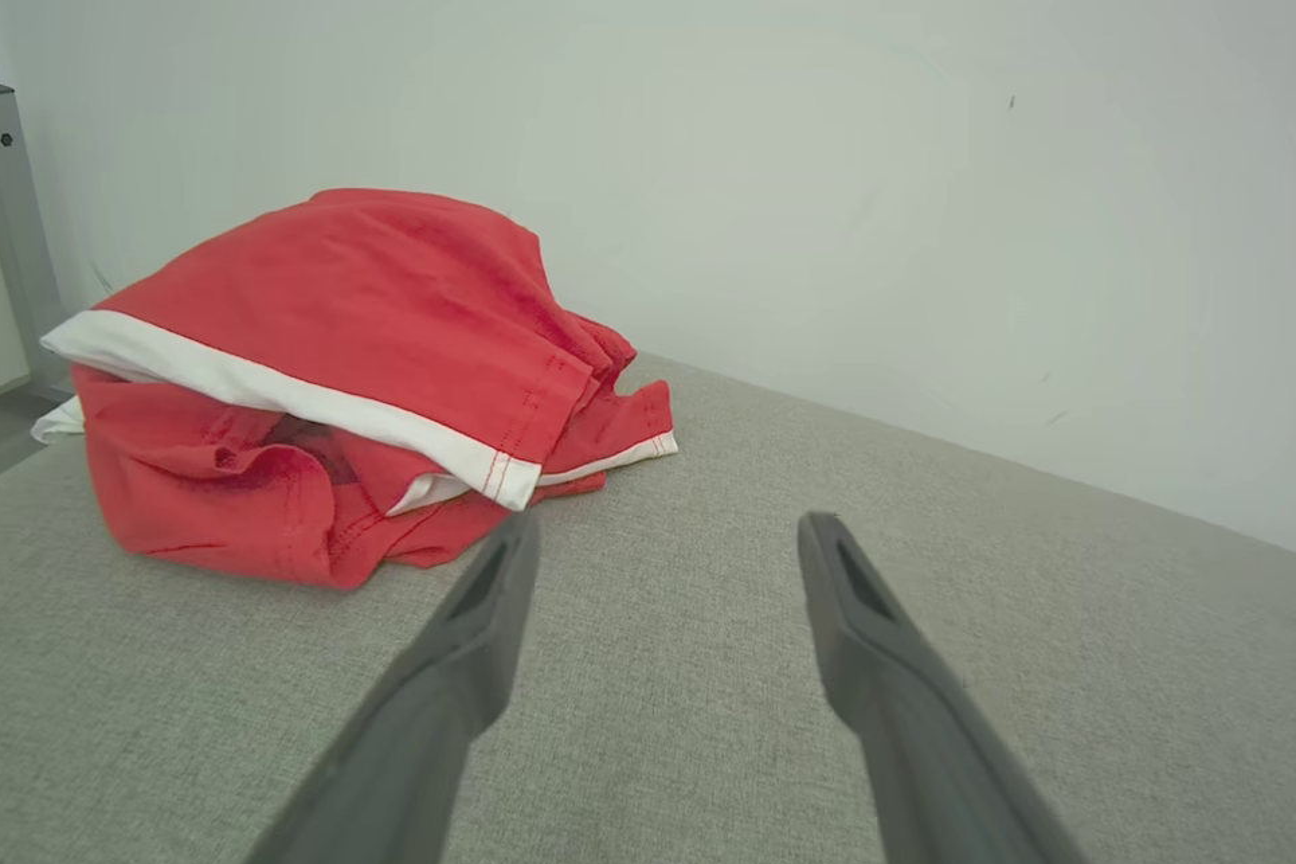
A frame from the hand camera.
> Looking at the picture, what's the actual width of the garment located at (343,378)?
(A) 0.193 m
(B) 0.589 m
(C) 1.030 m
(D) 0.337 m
(A) 0.193 m
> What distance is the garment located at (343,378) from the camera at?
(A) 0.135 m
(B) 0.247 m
(B) 0.247 m
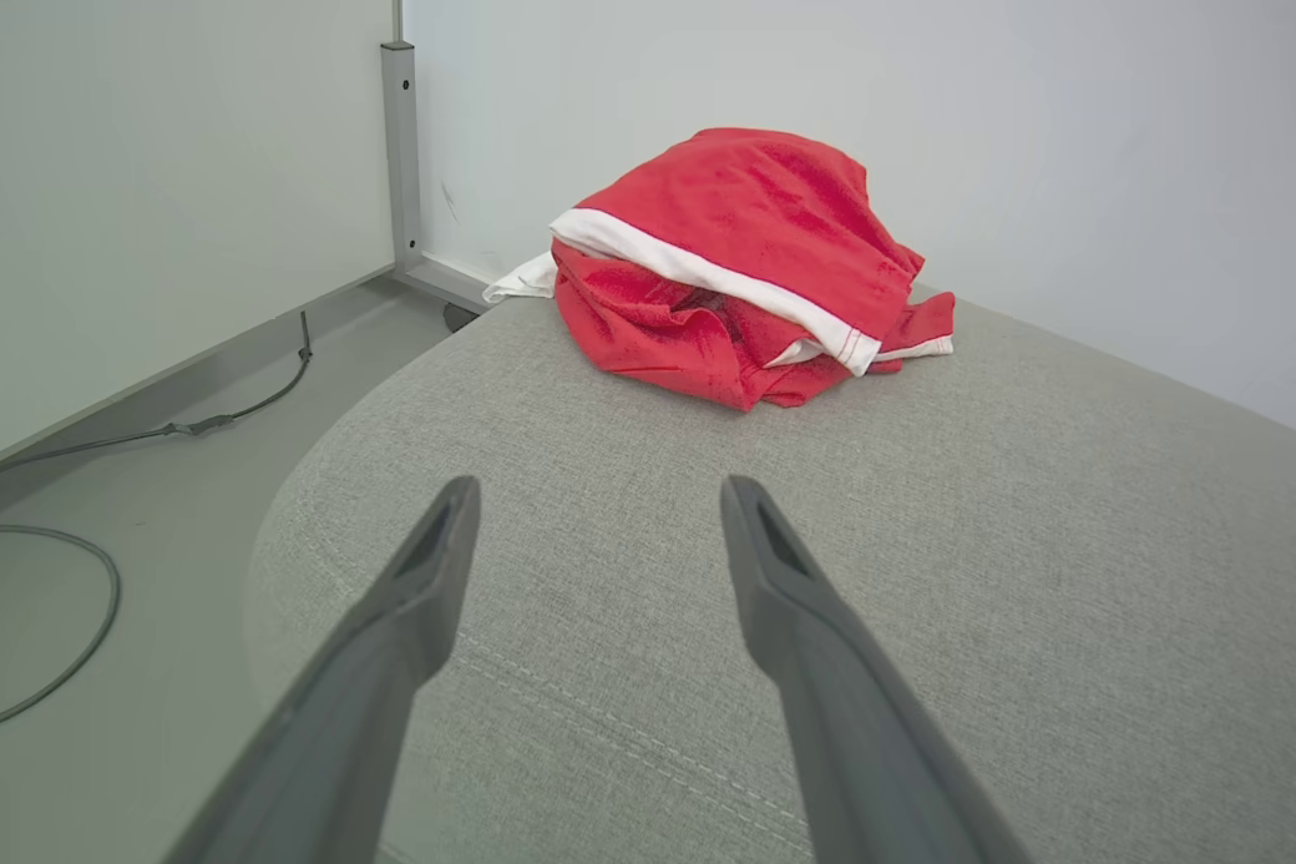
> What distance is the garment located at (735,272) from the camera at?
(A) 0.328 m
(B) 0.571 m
(A) 0.328 m
